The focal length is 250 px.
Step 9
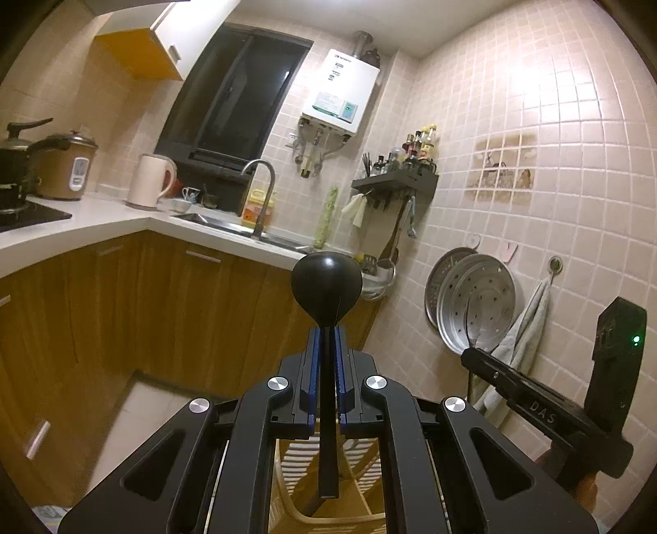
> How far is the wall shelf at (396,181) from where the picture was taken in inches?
35
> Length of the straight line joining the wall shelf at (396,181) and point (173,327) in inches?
43
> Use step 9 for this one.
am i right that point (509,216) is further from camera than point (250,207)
No
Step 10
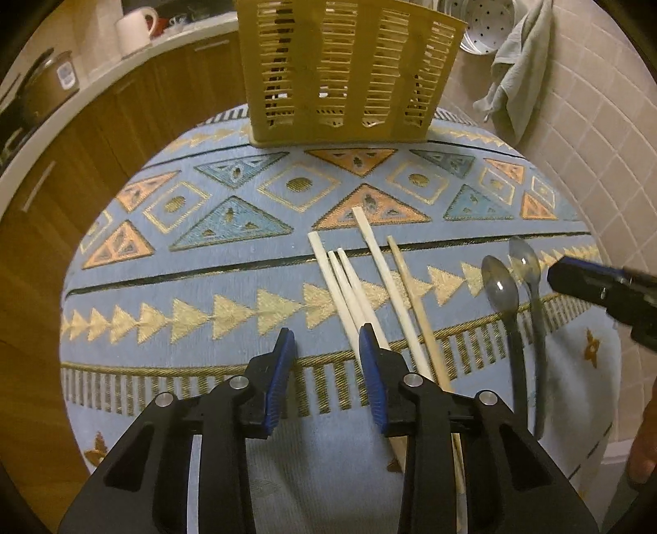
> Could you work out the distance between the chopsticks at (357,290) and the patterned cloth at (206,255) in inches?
4
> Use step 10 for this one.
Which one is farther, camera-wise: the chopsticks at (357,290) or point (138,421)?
chopsticks at (357,290)
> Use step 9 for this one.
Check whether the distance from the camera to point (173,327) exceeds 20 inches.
Yes
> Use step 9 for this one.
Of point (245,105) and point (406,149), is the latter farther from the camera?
No
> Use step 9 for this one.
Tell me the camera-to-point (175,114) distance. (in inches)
46
